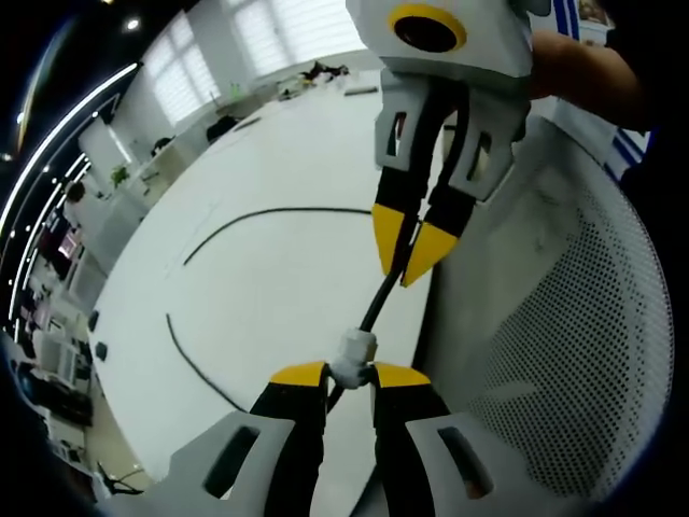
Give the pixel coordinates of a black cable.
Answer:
[387,293]

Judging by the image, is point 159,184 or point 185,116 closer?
point 185,116

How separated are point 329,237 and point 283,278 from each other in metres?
0.101

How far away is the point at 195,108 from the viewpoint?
2255mm

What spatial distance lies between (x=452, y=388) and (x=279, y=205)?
45.1cm

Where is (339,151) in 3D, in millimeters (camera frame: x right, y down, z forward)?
(-21, -281, 540)

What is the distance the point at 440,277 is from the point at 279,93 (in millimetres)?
1496

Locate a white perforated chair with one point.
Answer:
(560, 322)

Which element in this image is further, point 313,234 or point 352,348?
point 313,234

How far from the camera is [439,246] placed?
0.113 m

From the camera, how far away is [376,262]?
32.7cm

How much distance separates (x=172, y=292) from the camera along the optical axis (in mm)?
396

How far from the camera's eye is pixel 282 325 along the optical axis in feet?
0.989

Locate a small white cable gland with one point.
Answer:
[353,355]

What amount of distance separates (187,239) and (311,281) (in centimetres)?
41.1

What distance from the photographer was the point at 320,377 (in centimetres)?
9.1

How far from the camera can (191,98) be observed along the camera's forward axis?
2.102 m

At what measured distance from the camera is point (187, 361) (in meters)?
0.294

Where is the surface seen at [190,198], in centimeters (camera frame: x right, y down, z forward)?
(-55.4, -21.7, 64.0)

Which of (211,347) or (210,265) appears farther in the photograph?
(210,265)
